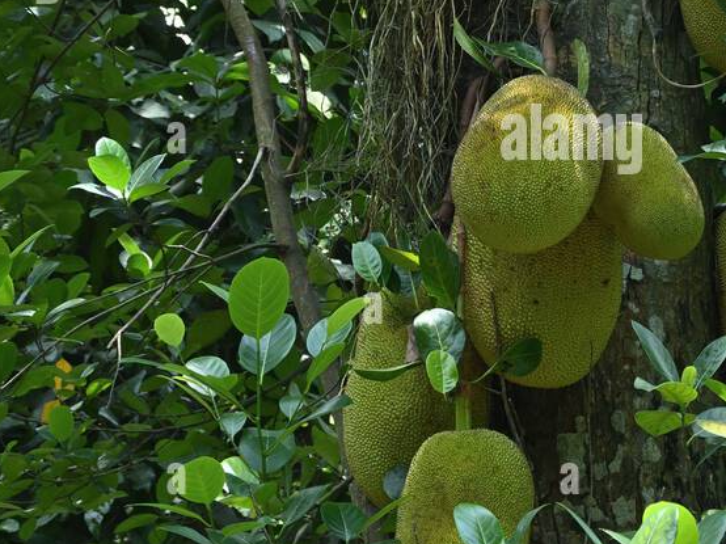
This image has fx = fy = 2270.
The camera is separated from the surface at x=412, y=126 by 14.5 feet.
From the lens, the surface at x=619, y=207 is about 13.0 feet away.
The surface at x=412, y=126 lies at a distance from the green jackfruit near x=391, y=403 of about 2.0 feet.
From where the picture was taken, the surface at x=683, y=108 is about 14.2 feet away.
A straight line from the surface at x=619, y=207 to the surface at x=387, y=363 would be 1.7 feet long.
